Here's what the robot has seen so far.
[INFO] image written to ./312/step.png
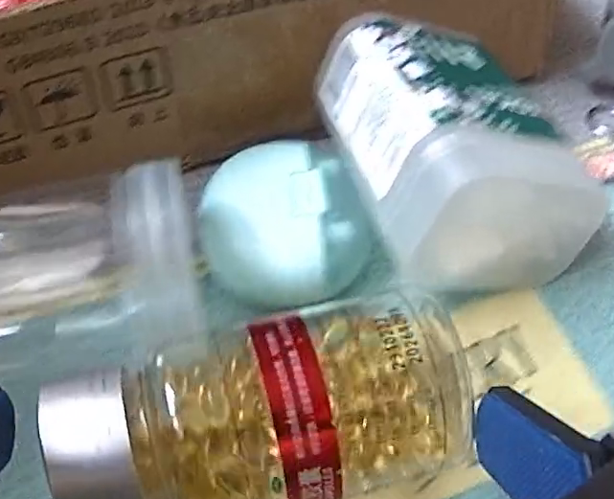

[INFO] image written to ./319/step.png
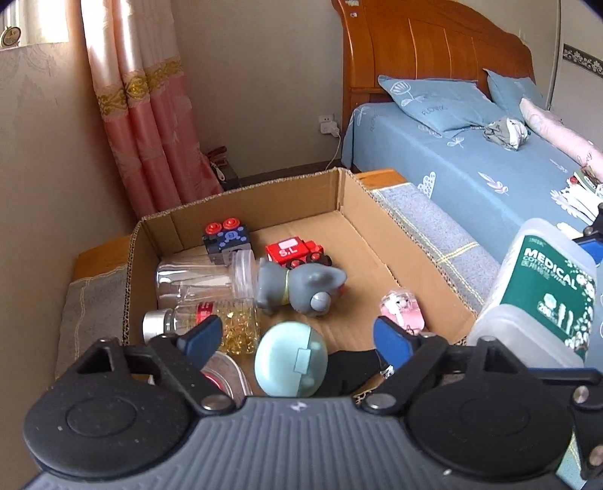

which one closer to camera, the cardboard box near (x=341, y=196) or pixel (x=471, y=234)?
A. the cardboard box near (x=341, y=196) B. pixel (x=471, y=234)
A.
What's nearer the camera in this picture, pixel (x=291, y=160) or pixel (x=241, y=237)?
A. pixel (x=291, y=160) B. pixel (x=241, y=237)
B.
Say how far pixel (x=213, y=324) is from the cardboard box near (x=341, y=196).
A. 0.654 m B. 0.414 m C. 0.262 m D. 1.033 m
C.
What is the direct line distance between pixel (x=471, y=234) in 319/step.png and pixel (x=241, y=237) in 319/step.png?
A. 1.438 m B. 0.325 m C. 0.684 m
C.
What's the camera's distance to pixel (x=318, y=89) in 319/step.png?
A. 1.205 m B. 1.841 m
A.
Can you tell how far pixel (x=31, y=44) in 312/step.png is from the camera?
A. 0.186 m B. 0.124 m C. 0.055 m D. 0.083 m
A.
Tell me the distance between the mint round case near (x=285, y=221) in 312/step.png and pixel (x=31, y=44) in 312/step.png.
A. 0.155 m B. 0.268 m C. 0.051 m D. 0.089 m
D.
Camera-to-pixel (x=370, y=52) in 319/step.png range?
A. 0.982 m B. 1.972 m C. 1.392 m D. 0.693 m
A.
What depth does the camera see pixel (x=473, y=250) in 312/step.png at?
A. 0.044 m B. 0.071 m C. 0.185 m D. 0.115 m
C.
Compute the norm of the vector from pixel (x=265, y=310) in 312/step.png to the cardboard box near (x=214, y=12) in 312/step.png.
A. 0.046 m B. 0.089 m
B.
